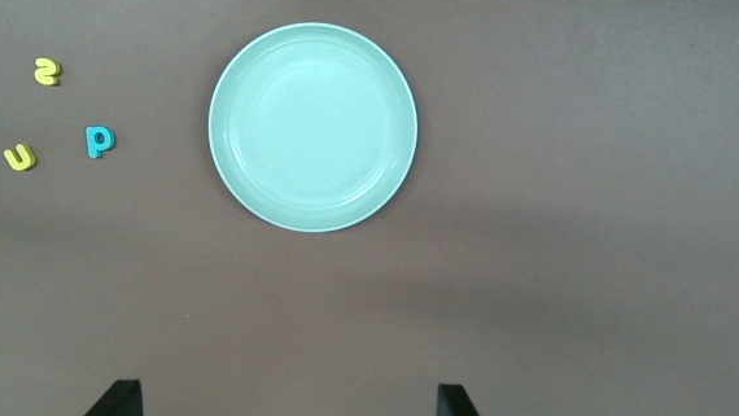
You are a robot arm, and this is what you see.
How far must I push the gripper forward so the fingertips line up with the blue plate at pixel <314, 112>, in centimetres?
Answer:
34.6 centimetres
